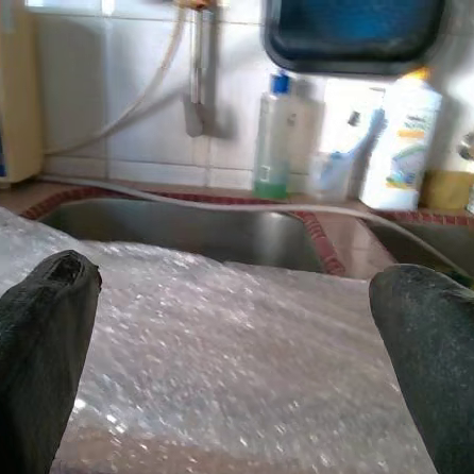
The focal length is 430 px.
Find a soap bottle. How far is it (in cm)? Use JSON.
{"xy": [275, 127], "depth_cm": 68.8}
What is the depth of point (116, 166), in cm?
79.7
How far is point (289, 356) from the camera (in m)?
0.283
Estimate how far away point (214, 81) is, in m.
0.730
